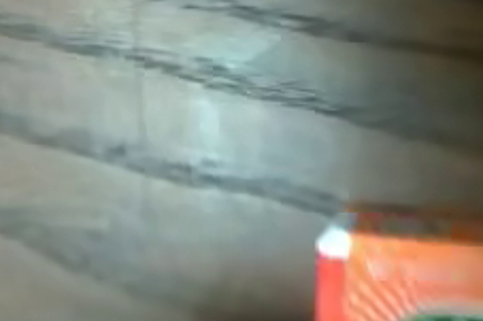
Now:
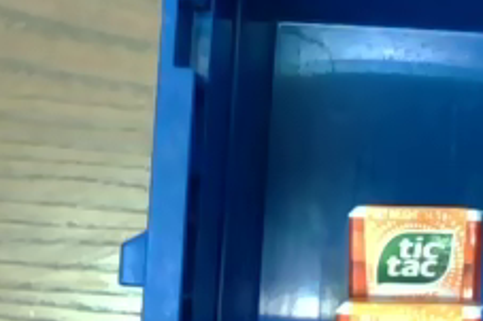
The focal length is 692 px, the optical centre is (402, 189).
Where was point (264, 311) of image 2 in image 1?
out of view
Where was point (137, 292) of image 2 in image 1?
out of view
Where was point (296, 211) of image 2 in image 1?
out of view
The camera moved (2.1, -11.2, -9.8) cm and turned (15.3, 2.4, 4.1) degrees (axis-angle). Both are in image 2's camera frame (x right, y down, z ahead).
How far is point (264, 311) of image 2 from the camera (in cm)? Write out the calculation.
Same point in image 1: out of view, so can't triangulate
Depth ≈ 20.0 cm
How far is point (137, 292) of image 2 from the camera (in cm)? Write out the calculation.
Same point in image 1: out of view, so can't triangulate
Depth ≈ 20.5 cm
